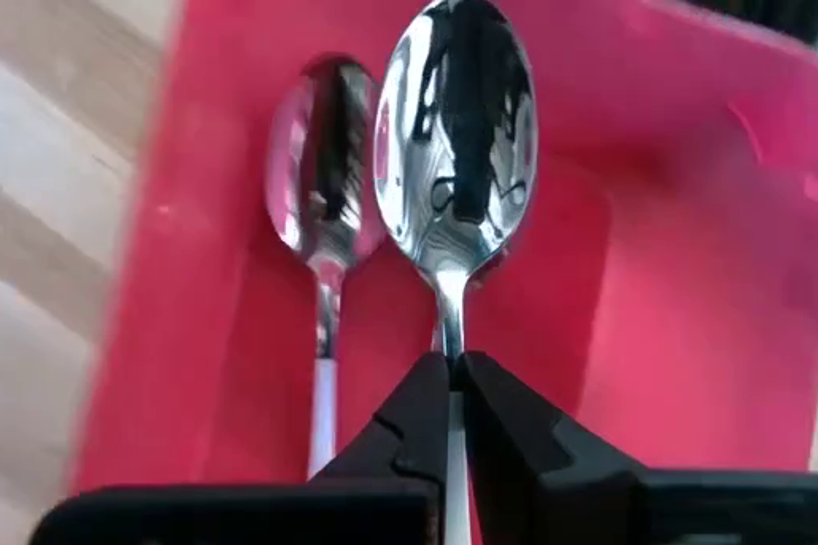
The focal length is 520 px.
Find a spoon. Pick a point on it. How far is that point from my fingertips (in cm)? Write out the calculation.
Where the fingertips would meet: at (456, 374), depth ≈ 10.9 cm
Spoon: at (455, 158), depth ≈ 10.5 cm
Forward = object depth - fingertip depth = 10.5 - 10.9 = -0.4 cm
Right of the fingertips ≈ -0.1 cm
Down from the fingertips ≈ -4.5 cm
Total distance = √(forward² + right² + down²) = √((-0.4)² + (-0.1)² + (-4.5)²) = 4.5 cm
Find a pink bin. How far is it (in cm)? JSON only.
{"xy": [653, 307], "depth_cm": 17.0}
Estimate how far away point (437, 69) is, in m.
0.105
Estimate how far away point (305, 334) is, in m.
0.148
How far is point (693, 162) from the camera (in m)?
0.165
